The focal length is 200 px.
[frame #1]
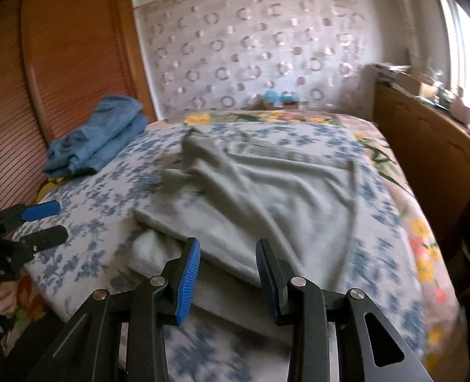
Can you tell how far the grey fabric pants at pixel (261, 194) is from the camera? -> 239 millimetres
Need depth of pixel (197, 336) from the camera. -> 124 millimetres
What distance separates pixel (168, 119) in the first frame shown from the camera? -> 1261 millimetres
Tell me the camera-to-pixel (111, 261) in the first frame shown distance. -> 188 millimetres
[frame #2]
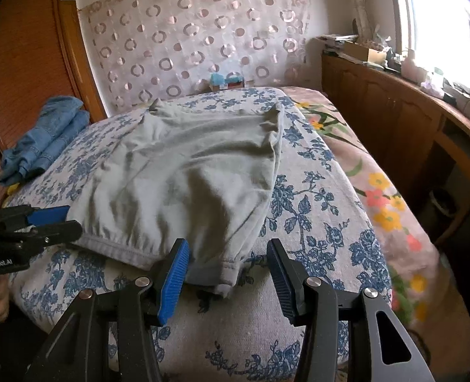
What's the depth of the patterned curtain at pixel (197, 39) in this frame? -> 1471 millimetres
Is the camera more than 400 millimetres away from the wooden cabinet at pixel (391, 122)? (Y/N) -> Y
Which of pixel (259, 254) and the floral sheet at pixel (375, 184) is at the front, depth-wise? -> pixel (259, 254)
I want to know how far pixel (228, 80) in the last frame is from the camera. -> 1687 millimetres
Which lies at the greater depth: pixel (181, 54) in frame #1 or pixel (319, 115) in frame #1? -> pixel (181, 54) in frame #1
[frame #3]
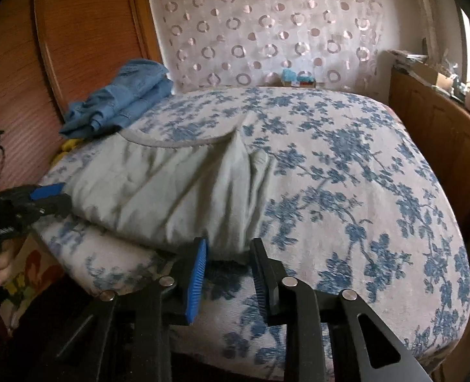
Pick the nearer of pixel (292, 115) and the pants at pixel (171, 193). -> the pants at pixel (171, 193)
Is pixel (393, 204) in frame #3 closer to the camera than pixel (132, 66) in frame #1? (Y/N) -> Y
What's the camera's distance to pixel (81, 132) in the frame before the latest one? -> 393 millimetres
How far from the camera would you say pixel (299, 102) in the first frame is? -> 1704 millimetres
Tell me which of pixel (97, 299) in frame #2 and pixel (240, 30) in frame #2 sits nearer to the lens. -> pixel (97, 299) in frame #2
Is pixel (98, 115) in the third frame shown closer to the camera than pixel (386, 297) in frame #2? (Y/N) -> N
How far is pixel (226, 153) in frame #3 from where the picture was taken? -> 176 millimetres
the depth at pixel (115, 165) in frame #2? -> 216 millimetres
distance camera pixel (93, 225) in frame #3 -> 172 millimetres
